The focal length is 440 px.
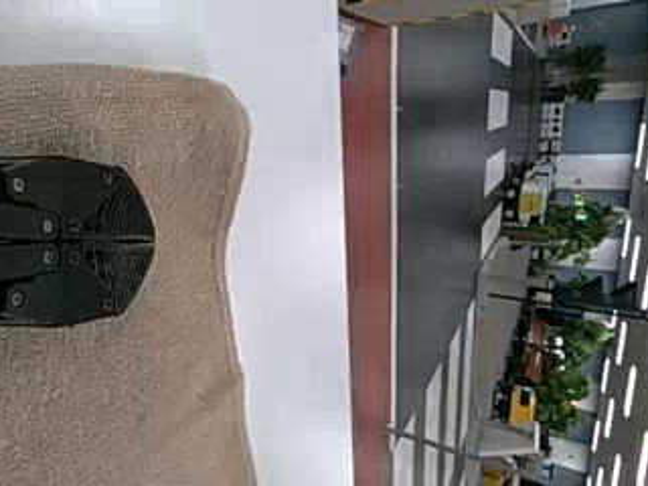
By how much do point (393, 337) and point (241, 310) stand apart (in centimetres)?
318.9

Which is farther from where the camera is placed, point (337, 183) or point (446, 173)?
point (446, 173)

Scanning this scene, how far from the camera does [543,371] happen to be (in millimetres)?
10439

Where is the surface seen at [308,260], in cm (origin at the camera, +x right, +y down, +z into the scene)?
(-1.5, 1.6, 41.4)

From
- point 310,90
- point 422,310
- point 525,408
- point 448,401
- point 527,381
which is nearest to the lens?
point 310,90

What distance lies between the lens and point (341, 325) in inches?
19.24

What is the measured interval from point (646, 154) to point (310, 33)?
13.273 m

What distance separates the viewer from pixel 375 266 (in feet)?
9.648

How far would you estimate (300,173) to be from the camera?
38.6 cm

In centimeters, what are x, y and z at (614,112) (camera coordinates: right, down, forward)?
(829.6, -374.8, 1295.8)

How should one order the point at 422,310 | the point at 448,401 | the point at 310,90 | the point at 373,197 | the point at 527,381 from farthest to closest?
the point at 527,381, the point at 448,401, the point at 422,310, the point at 373,197, the point at 310,90

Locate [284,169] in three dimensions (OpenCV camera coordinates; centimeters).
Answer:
(-3.4, -6.2, 36.5)

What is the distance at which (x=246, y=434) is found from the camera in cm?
35.6

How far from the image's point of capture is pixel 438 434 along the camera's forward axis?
503.6 cm

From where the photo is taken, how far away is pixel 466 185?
521.8 cm

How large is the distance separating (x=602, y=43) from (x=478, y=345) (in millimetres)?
10369

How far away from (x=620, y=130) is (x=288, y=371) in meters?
15.575

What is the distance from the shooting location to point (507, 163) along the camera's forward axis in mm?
8034

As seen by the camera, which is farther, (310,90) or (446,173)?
(446,173)

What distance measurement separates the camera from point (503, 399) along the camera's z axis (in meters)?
8.666

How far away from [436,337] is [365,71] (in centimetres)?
295.8

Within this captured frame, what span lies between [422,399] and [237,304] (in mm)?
4324

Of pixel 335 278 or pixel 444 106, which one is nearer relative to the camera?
pixel 335 278
